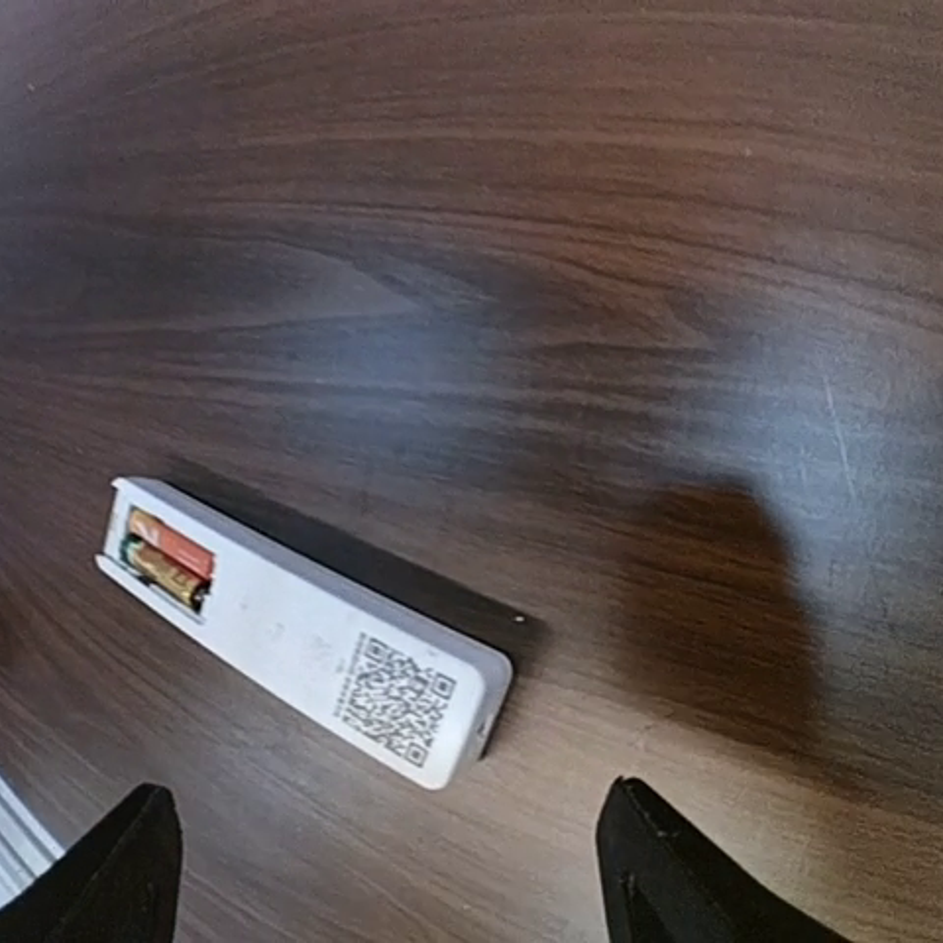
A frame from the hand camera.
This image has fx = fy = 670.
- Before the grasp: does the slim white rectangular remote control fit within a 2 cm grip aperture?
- No.
